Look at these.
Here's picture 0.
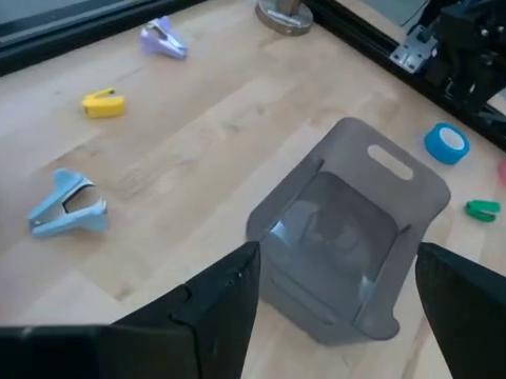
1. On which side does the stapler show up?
left
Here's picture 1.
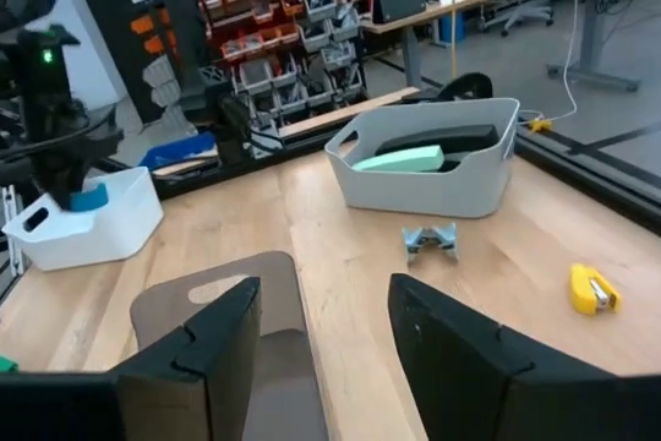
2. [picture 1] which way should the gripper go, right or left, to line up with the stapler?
right
